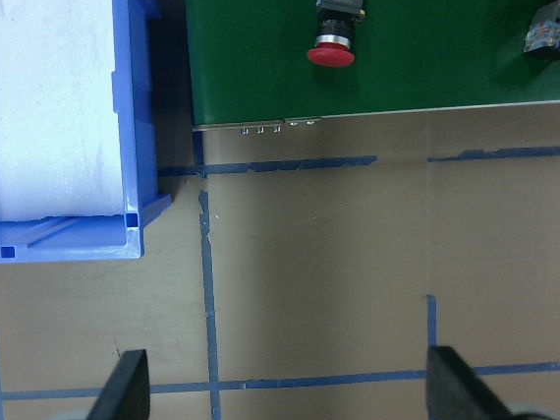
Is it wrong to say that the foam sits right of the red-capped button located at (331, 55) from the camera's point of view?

yes

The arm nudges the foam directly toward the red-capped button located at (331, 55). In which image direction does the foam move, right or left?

right

